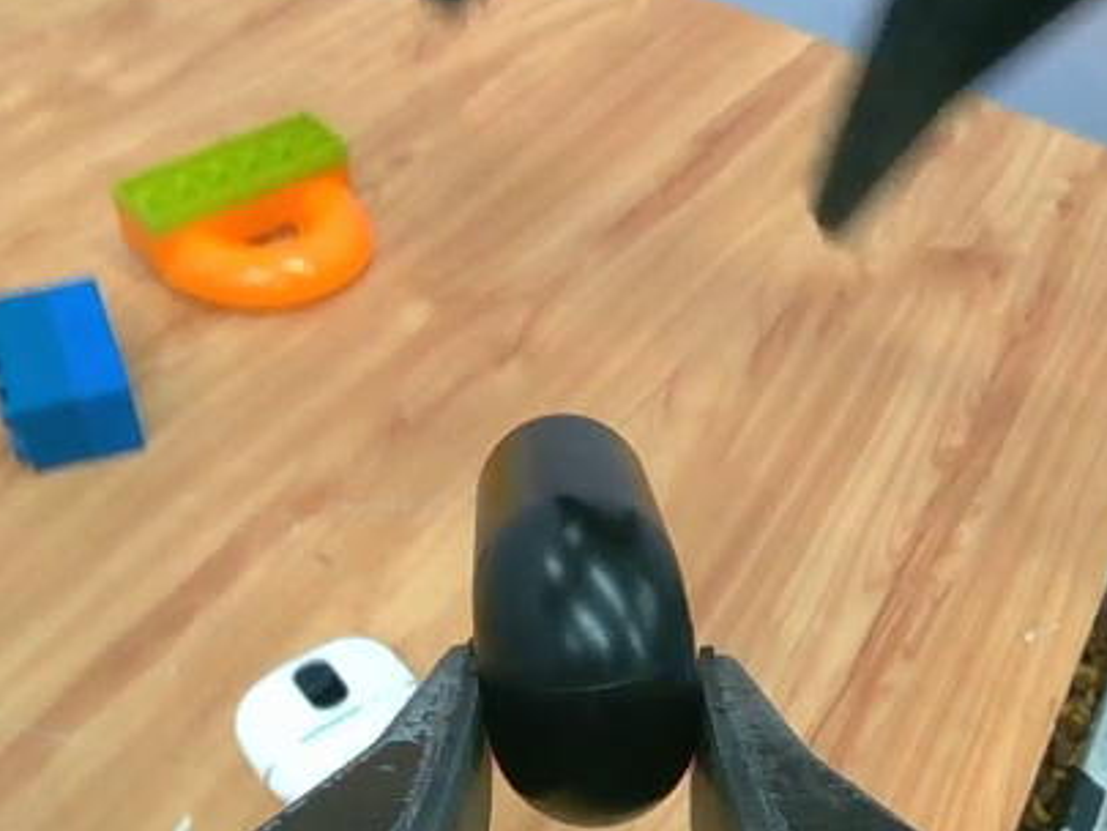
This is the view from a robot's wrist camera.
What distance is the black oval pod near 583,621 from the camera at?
5.1 in.
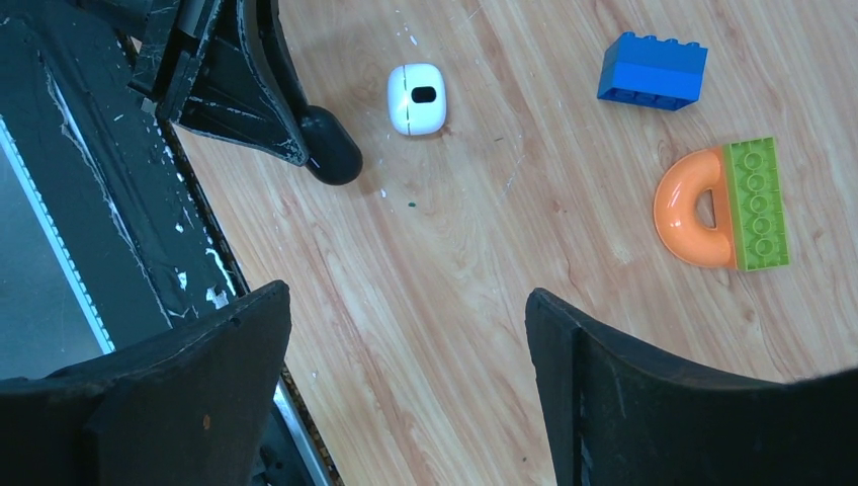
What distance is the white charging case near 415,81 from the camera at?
12.9 in.
